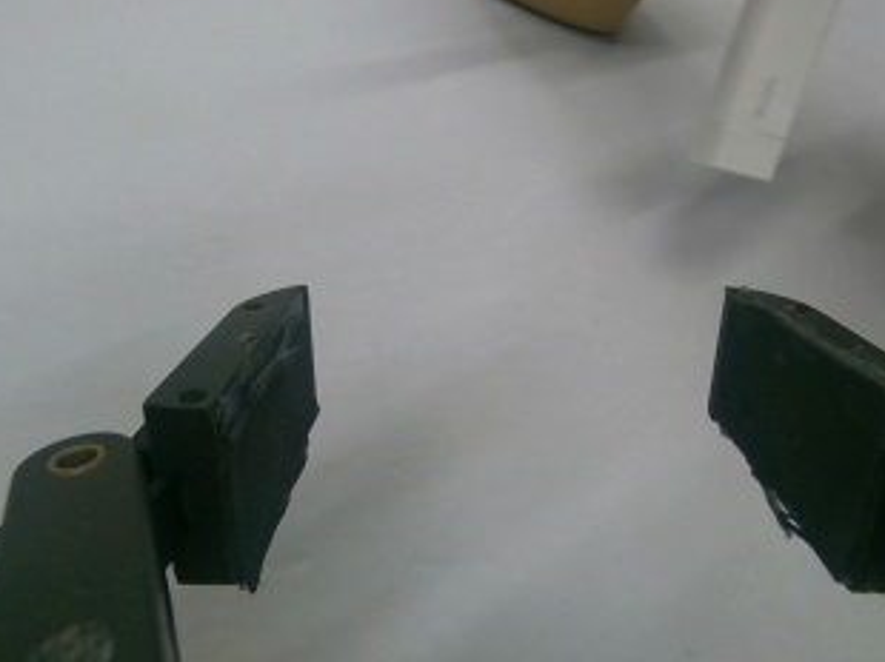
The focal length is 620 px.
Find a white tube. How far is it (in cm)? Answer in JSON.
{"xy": [789, 12], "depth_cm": 16.3}
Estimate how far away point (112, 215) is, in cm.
15.3
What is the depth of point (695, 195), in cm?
21.6
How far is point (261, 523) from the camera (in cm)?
7.7
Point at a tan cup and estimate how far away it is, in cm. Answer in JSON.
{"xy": [592, 9], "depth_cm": 23.9}
